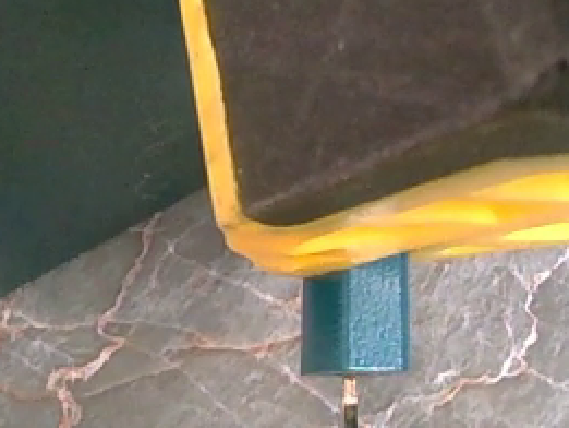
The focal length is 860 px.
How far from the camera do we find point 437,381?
144 mm

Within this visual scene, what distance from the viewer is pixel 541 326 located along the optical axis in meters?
0.145

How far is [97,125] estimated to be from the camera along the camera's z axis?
0.401 ft

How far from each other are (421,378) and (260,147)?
93 mm

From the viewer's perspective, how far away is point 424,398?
0.471 ft

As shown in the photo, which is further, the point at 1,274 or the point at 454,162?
the point at 1,274

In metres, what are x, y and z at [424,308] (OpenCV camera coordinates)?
(0.024, 0.016, 0.149)

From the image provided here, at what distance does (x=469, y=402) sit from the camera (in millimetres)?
142

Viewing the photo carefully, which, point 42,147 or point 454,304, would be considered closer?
point 42,147

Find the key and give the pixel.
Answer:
[349,418]

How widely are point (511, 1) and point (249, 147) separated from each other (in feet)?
0.092

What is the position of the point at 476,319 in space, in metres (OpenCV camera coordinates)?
(0.033, 0.018, 0.147)

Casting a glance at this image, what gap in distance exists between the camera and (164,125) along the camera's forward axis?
132 millimetres

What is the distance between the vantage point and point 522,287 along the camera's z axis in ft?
0.486

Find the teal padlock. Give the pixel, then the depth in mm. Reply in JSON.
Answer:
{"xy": [356, 317], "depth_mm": 89}

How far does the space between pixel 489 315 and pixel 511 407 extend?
0.016m

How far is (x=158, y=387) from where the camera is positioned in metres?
0.148

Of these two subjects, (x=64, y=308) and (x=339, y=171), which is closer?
(x=339, y=171)

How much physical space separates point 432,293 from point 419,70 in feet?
0.361
